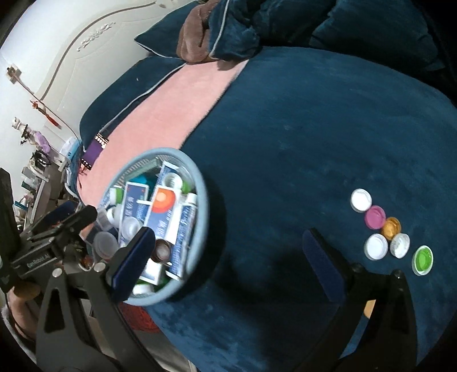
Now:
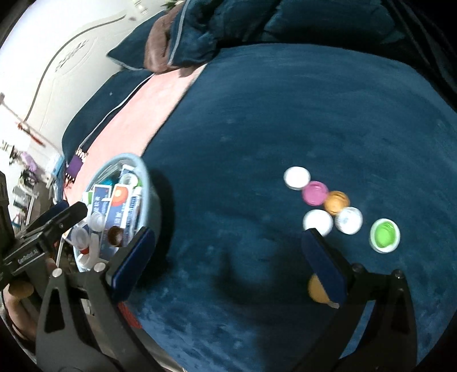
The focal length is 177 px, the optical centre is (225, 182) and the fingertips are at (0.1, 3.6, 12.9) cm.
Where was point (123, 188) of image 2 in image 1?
[168, 192]
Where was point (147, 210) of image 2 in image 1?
[205, 223]
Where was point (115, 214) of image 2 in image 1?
[158, 223]
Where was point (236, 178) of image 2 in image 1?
[300, 194]
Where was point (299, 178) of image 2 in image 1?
[363, 201]
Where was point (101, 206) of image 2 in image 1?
[136, 209]
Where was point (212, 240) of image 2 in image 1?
[272, 258]
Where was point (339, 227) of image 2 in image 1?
[392, 251]
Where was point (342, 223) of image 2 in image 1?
[395, 248]
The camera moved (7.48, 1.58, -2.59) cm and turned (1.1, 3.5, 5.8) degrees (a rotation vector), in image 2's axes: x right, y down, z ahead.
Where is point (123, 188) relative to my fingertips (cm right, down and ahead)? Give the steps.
Same point in image 1: (168, 192)
Lens distortion: too large to triangulate
Estimated depth ≈ 24.7 cm
Right of the camera ≈ -16.2 cm
Down from the camera ≈ 1.0 cm
From the fingertips = (right, down, depth) − fingertips = (-16.2, 1.0, 24.7) − (0.1, 3.6, 12.9) = (-16.3, -2.6, 11.8) cm
Would closing now pinch that exact spot? no
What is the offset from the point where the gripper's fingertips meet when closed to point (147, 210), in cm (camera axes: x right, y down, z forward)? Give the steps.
Same point in image 1: (205, 223)
Lens distortion: too large to triangulate
Estimated depth ≈ 21.8 cm
Right of the camera ≈ -10.4 cm
Down from the camera ≈ 3.7 cm
From the fingertips = (right, down, depth) − fingertips = (-10.4, 3.7, 21.8) − (0.1, 3.6, 12.9) = (-10.5, 0.1, 8.9) cm
Would closing now pinch that exact spot? no
